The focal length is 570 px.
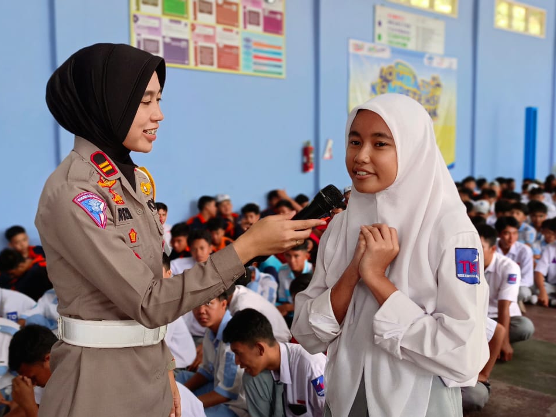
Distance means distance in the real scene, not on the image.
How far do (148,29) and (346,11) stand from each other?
2.67 meters

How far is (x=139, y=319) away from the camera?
1.00 m

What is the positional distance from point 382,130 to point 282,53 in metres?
4.91

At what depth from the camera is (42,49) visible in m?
4.36

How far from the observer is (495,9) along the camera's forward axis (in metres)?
8.79

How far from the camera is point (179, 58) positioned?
16.7ft

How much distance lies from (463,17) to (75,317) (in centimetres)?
842

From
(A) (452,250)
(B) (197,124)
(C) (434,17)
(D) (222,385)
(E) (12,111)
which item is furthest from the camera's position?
(C) (434,17)

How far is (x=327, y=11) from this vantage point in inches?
250

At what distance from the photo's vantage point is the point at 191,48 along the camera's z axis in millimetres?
5160

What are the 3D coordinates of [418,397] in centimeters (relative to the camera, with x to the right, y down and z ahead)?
(30, 40, 122)

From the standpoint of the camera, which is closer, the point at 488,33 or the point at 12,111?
the point at 12,111

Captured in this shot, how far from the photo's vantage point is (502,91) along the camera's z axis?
363 inches

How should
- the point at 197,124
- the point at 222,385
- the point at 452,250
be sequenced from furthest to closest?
the point at 197,124 → the point at 222,385 → the point at 452,250

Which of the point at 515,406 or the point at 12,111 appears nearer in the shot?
the point at 515,406

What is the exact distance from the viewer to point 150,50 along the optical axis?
485 centimetres

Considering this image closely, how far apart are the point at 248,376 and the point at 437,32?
672 cm

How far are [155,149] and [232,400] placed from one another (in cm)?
291

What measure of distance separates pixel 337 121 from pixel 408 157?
548cm

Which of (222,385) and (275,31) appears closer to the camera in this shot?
(222,385)

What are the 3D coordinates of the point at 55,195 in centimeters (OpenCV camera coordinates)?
(-40, -2, 101)

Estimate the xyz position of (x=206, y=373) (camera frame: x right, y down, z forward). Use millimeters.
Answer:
(-369, 850, 2922)

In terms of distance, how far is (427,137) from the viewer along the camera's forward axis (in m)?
1.26
